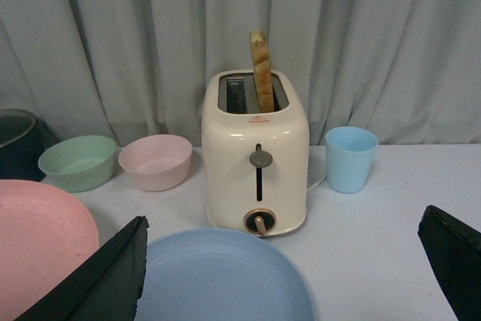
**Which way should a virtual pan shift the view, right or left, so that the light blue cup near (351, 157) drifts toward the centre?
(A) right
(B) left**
(A)

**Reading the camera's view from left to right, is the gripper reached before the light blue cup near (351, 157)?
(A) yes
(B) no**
(A)

